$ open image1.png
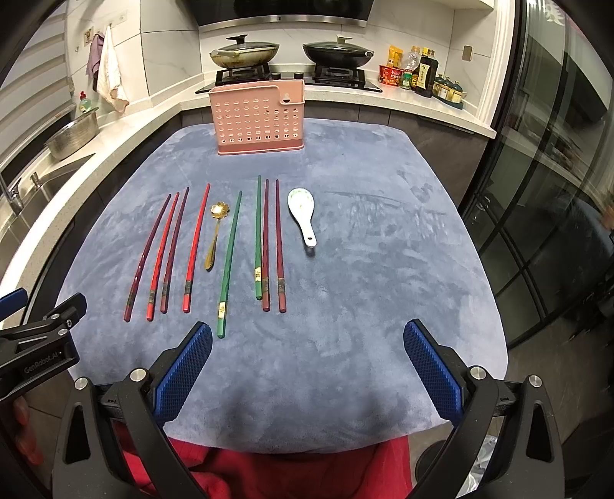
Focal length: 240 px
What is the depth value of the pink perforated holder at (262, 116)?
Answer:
397 millimetres.
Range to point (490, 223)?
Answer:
926 millimetres.
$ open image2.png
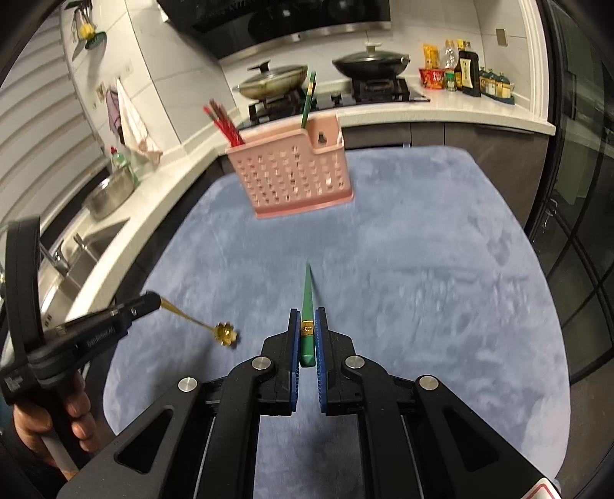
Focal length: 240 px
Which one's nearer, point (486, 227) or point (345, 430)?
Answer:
Point (345, 430).
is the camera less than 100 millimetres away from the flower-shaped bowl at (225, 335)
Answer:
No.
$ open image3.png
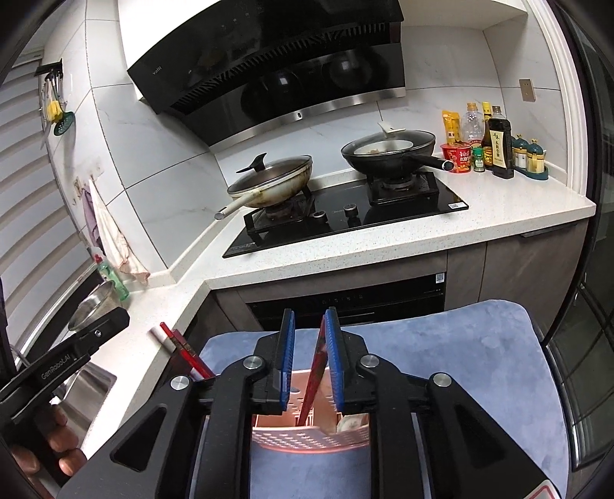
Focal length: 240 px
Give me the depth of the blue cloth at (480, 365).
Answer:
269 millimetres.
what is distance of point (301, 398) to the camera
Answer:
260 millimetres.
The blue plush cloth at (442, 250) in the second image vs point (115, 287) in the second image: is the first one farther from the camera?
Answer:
No.
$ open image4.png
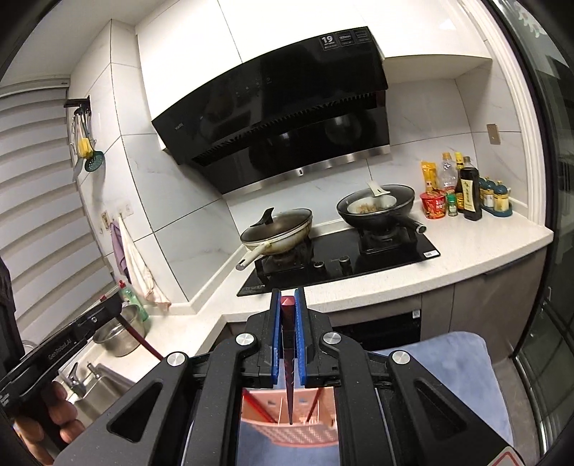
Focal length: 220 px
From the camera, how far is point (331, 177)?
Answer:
1068 millimetres.
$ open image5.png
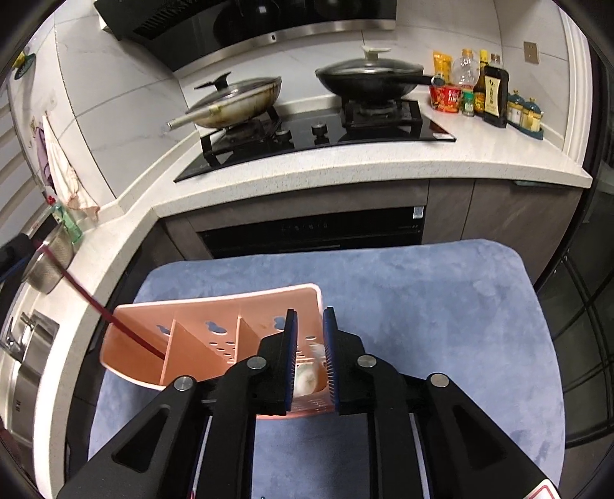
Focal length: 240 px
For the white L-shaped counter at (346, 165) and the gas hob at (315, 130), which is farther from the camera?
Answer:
The gas hob.
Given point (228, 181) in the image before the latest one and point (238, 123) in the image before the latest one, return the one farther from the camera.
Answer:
Point (228, 181) in the image before the latest one.
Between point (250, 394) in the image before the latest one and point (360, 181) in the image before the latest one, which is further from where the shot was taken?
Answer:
Point (360, 181) in the image before the latest one.
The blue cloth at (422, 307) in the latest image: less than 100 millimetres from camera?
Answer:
No.
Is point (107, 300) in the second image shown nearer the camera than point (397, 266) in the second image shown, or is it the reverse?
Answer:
Point (397, 266) in the second image shown.
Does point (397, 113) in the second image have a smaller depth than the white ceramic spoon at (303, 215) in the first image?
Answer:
No.
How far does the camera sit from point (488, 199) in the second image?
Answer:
326 millimetres.
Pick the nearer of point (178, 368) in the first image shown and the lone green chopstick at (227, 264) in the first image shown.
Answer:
Point (178, 368) in the first image shown.
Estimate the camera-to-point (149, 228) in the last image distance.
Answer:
512 millimetres.
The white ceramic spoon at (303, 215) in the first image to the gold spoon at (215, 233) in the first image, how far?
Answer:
127 millimetres.
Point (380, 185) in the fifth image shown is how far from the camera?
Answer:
462 millimetres.
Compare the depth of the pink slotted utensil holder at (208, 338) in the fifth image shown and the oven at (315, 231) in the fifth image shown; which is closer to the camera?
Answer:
The pink slotted utensil holder.
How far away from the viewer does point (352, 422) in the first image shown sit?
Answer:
176 millimetres.
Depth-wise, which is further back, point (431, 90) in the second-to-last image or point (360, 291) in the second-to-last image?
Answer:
Point (431, 90) in the second-to-last image.
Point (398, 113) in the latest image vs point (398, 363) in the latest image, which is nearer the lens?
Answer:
Point (398, 363) in the latest image.
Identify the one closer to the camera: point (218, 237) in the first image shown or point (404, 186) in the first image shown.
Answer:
Point (218, 237) in the first image shown.
